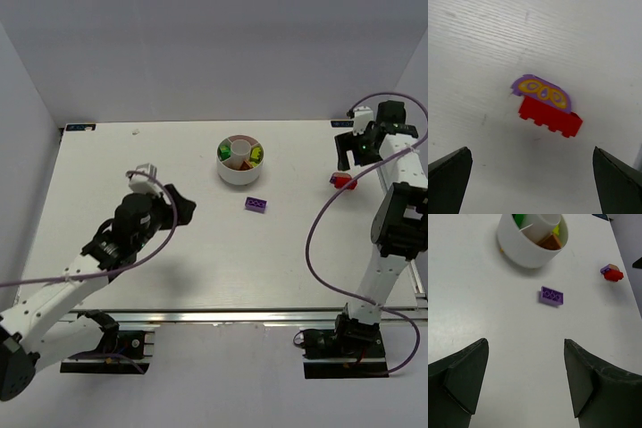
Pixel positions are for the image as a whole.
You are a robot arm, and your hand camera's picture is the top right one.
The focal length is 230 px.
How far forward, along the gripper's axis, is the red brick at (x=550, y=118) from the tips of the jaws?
~6.7 centimeters
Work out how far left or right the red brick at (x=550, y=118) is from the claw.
1.5 centimeters to the right
